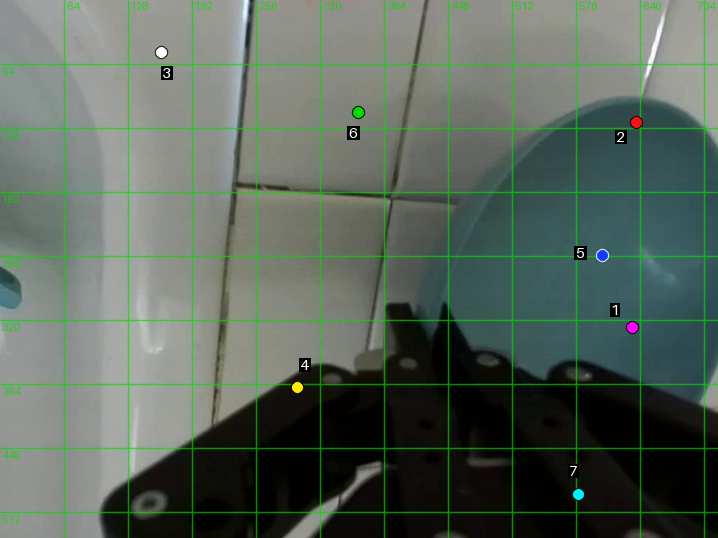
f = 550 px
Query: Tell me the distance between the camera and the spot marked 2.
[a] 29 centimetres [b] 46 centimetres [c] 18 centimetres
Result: c
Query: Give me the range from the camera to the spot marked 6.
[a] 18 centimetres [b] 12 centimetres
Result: a
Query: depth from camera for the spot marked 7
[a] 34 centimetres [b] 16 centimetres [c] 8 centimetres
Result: c
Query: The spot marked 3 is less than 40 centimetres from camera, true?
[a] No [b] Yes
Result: b
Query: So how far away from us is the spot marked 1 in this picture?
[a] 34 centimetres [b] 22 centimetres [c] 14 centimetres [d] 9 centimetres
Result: b
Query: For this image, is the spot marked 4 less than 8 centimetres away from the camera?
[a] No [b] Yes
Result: a
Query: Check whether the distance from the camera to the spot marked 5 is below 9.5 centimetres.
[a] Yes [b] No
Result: b
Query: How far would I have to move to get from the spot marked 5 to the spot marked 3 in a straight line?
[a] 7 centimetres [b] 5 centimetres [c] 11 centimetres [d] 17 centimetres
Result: d
